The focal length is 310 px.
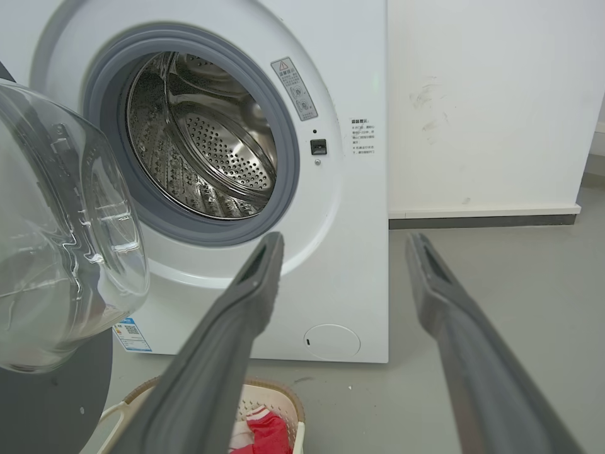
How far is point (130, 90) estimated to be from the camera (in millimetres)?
532

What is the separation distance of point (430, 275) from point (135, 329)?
78.0 centimetres

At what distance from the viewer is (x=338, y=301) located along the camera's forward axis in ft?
1.85

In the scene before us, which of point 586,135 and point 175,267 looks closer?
point 175,267

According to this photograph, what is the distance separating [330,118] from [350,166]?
2.69 inches

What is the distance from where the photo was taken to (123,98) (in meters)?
0.53

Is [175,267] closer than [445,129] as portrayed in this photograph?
Yes

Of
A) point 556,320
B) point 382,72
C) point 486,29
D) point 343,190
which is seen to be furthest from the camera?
point 486,29

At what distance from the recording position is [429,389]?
23.57 inches

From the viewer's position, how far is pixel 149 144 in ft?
2.18

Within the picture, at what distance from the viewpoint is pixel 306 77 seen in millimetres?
401

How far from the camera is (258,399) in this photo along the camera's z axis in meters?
0.52

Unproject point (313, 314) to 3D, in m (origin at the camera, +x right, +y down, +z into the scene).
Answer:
(0.020, 0.165, 0.593)

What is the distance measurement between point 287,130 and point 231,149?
44.7 cm

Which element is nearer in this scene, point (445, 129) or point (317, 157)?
point (317, 157)

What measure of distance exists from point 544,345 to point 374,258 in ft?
1.58

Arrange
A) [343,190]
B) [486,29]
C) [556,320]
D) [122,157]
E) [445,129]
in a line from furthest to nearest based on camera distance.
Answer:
[445,129]
[486,29]
[556,320]
[122,157]
[343,190]

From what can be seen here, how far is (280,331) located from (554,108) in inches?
38.36

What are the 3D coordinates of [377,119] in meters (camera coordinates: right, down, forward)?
(0.095, -0.138, 0.391)

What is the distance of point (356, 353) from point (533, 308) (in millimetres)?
477

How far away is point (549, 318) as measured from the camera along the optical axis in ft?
2.23

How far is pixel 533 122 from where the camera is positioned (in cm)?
85.3

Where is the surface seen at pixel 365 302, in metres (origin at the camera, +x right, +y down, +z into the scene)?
(0.112, 0.136, 0.554)
